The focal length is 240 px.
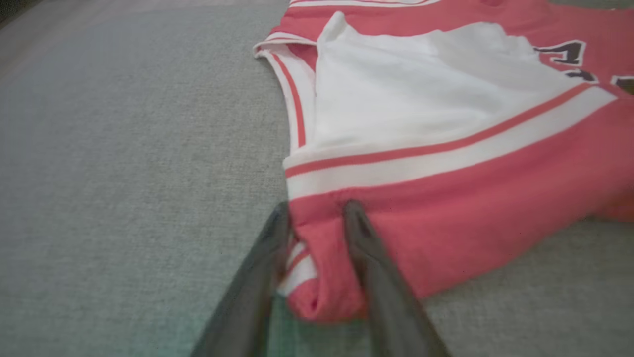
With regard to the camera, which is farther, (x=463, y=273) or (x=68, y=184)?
(x=68, y=184)

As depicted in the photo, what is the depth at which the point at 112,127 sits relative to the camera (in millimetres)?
136

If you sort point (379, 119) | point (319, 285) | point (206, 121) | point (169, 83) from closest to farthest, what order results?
point (319, 285), point (379, 119), point (206, 121), point (169, 83)

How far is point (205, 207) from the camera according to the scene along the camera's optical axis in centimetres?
10.5

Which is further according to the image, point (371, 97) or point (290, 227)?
point (371, 97)

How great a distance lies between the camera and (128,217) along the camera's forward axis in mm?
105

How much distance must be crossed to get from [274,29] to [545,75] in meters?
0.155

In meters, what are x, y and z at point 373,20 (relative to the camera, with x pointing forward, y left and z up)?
(0.155, -0.037, 0.110)

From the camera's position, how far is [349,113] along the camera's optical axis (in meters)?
0.102

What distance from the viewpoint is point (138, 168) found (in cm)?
11.8

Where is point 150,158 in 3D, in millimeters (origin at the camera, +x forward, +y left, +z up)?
(121, 84, 15)

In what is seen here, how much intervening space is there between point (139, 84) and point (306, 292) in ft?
0.572

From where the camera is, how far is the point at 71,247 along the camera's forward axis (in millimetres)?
99

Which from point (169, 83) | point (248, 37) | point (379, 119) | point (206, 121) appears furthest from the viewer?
point (248, 37)

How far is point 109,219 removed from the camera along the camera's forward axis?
0.343 ft

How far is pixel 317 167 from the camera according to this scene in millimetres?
90

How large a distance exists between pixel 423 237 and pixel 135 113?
16.6 cm

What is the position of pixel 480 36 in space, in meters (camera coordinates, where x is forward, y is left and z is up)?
(0.120, -0.084, 0.078)

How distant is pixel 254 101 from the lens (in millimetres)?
139

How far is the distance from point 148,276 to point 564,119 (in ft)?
0.554

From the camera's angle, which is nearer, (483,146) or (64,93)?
(483,146)
